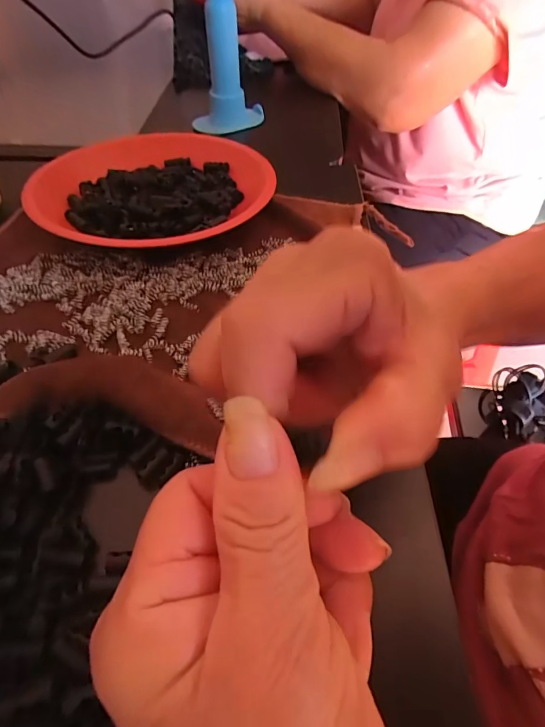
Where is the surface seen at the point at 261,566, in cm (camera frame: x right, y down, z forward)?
(-0.3, 4.7, 9.9)

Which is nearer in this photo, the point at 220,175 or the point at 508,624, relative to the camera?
the point at 508,624

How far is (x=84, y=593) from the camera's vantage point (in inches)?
7.00

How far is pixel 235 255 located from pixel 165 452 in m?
0.166

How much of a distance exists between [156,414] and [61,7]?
43.0 centimetres

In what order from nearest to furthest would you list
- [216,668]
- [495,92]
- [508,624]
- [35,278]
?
[216,668] < [508,624] < [35,278] < [495,92]

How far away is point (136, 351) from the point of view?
0.857 ft

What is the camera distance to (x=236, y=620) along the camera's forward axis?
96mm

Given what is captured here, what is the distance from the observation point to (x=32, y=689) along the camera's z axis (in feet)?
0.489

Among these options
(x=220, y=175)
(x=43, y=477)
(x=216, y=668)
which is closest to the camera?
(x=216, y=668)

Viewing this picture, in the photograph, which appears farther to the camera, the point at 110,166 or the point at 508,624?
the point at 110,166

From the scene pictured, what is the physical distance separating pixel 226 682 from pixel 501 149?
30.76 inches

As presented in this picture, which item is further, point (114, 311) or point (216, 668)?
point (114, 311)

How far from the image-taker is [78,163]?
0.389m

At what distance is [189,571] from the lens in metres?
0.107

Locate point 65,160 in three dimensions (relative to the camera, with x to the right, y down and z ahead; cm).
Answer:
(-18.4, -18.0, 38.4)

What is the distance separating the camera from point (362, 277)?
0.412ft

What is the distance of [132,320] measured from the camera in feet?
0.921

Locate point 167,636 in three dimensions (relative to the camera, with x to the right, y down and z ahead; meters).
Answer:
(-0.024, 0.062, 0.097)

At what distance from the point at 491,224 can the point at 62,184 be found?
0.648 meters

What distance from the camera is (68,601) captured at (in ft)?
0.575

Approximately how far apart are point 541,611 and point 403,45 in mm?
587

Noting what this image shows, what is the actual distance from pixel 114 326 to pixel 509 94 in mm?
658
